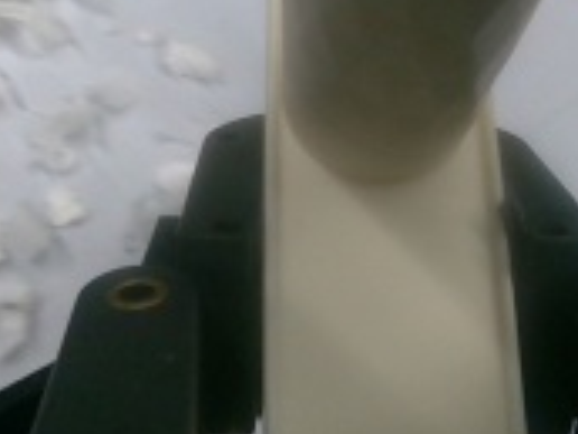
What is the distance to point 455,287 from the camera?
82 millimetres

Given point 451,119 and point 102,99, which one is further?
point 102,99

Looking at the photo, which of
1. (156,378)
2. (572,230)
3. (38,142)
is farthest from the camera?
(38,142)

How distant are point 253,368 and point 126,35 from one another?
9.54 inches

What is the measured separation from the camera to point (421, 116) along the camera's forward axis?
0.265ft

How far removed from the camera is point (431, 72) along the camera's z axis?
0.243 ft

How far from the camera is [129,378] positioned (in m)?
0.062

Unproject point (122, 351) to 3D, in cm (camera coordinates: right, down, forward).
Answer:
(-1.5, 1.2, 6.6)

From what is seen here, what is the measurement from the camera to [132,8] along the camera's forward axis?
0.306 metres

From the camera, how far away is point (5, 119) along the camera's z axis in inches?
10.29

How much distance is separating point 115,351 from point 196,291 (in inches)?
0.44

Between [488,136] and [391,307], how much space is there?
2.7cm

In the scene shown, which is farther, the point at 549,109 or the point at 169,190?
the point at 549,109

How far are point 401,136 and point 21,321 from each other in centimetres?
17.2

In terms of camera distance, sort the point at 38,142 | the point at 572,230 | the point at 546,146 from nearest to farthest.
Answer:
the point at 572,230, the point at 38,142, the point at 546,146

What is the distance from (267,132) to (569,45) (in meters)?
0.303

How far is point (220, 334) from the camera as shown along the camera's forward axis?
0.264ft

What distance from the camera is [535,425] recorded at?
0.083 m

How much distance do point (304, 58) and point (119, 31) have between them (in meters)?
0.234

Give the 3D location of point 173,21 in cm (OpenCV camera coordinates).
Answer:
(-4.9, -8.3, 30.6)

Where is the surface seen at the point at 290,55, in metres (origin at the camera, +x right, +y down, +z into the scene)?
(0.000, -0.019, 0.085)

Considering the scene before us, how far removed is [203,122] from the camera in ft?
0.916

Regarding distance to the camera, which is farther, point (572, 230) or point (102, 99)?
point (102, 99)
